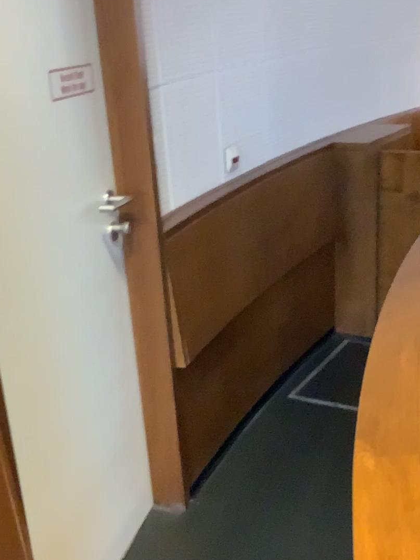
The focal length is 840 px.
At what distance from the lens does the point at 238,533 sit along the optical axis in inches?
95.6

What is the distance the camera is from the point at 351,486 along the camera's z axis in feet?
4.20

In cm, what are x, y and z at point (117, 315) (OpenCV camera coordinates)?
(-25, 10, 232)

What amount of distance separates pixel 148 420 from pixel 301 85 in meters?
1.63

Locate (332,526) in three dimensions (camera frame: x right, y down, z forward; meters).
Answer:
(0.36, 0.73, 2.45)

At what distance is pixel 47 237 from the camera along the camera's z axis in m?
1.94

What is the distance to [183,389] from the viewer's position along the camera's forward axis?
103 inches

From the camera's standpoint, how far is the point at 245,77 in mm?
3029

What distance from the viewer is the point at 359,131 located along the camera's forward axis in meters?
3.97

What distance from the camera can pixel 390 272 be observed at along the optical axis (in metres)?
3.69

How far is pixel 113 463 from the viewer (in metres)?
2.31

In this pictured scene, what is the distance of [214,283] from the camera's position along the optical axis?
274 centimetres

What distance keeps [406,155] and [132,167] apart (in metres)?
1.73

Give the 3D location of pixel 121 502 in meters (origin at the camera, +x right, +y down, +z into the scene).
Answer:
(-0.25, 0.64, 2.38)
